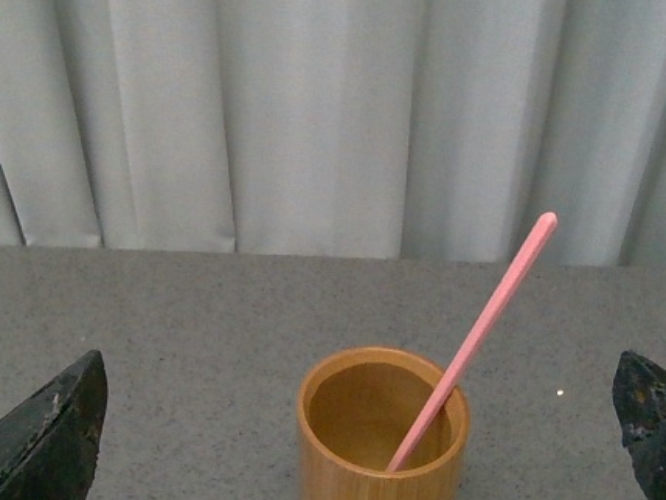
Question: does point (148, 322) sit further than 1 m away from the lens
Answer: no

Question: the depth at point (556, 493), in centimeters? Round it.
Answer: 41 cm

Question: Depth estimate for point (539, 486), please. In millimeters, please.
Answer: 414 mm

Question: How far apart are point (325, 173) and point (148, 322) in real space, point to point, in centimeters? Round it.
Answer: 21 cm

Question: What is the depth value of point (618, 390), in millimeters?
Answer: 106 mm

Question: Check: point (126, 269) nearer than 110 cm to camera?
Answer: yes

